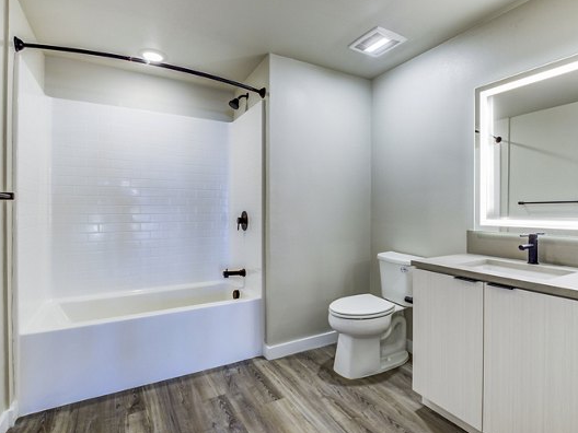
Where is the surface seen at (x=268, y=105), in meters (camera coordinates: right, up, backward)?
(-0.15, 0.86, -2.47)

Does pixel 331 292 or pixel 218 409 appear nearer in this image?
pixel 218 409

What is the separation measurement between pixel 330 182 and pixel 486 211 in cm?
119

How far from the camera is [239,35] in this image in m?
2.19

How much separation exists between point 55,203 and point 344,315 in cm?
237

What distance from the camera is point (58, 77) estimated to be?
2.57 m

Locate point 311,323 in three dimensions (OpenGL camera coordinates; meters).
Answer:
(0.19, -0.89, -2.62)

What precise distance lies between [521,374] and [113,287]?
2.88 m

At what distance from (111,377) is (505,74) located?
3.06 metres

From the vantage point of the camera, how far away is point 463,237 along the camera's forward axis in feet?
6.78

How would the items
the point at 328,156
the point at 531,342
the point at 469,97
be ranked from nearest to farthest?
the point at 531,342, the point at 469,97, the point at 328,156

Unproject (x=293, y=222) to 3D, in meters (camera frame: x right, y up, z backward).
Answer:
(0.04, -0.05, -2.54)

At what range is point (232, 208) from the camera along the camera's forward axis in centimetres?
316

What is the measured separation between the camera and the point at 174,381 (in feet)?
7.15

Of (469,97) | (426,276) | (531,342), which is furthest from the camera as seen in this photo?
(469,97)

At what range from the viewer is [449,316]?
62.7 inches

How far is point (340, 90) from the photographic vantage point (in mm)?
2730

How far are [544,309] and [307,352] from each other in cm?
175

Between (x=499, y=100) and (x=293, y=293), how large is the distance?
194cm

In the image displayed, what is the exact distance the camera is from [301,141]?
2.56 meters

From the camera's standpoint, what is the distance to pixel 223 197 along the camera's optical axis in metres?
3.22

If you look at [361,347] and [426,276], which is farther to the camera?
[361,347]
